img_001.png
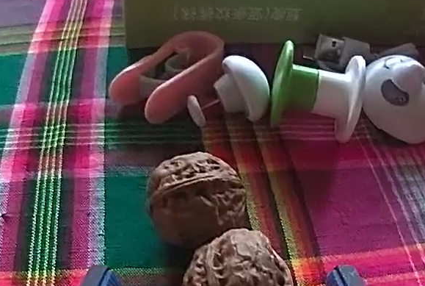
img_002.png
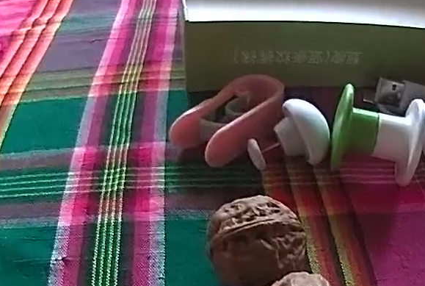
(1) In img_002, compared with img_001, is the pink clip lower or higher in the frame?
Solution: Lower
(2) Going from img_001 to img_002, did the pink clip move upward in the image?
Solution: No
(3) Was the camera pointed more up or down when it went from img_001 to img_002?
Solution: Up
